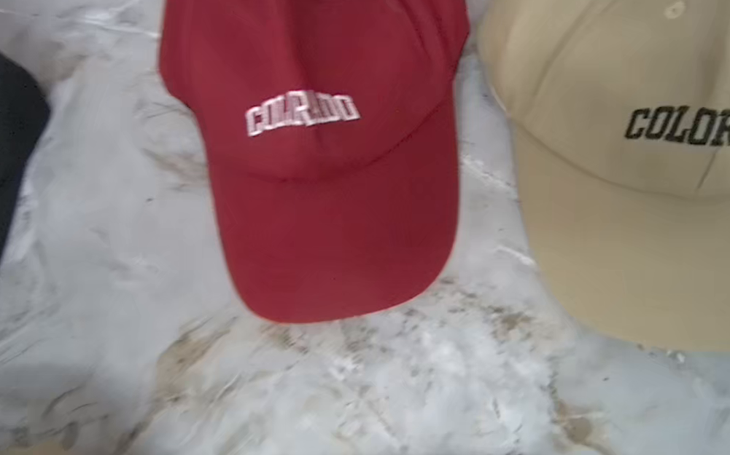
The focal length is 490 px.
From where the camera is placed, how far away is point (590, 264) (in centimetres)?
26.7

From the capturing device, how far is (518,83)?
0.944 ft

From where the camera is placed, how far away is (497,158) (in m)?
0.301

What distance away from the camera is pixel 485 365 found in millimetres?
271

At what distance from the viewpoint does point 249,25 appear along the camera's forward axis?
281 millimetres

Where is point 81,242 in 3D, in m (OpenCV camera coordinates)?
(-0.202, 0.010, 0.355)

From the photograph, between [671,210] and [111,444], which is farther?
[111,444]

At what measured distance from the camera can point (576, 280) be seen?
26.6cm

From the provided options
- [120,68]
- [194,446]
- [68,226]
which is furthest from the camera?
[120,68]

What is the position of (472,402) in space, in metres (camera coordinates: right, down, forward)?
(0.059, 0.089, 0.267)

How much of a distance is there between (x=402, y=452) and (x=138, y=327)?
0.608 ft

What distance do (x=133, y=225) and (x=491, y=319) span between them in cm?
25.1

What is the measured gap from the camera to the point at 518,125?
29.4cm

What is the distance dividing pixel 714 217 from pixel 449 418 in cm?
17.6

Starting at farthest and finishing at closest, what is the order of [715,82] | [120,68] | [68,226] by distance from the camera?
[120,68] → [68,226] → [715,82]

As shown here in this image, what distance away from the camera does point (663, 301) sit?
0.840ft

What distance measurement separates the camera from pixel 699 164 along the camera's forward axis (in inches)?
10.13

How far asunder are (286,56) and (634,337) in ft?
0.775

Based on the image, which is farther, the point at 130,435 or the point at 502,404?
the point at 130,435

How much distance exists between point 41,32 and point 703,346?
0.513 m

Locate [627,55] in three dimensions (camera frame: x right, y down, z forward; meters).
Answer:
(0.145, -0.089, 0.263)

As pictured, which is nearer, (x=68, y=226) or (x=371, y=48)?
(x=371, y=48)

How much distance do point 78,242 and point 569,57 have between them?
34.7cm
